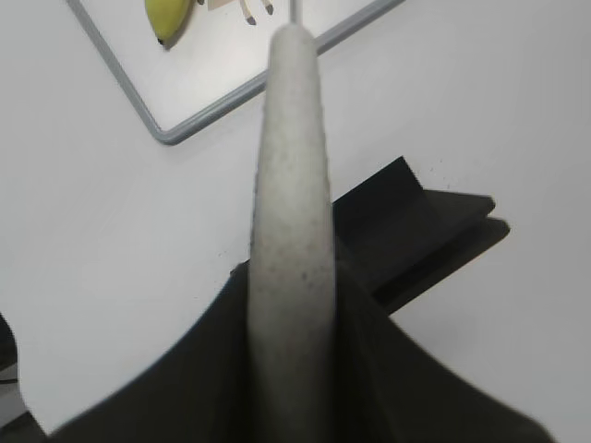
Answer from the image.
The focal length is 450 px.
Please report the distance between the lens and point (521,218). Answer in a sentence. Along the camera's viewing axis, point (521,218) is 14.2 inches out.
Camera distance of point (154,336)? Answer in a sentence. Relative to the camera, point (154,336) sits at a depth of 14.0 inches.
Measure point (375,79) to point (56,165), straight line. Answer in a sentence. Between point (375,79) and point (56,165), the distance is 9.8 inches.
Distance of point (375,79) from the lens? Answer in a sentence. The depth at point (375,79) is 13.7 inches.
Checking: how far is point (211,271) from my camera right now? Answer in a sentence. From the viewpoint of this photo, point (211,271) is 13.9 inches away.
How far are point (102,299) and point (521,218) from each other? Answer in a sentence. From point (102,299) to point (521,218) it is 13.1 inches.
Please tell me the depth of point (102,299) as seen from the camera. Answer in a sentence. The depth at point (102,299) is 13.8 inches.
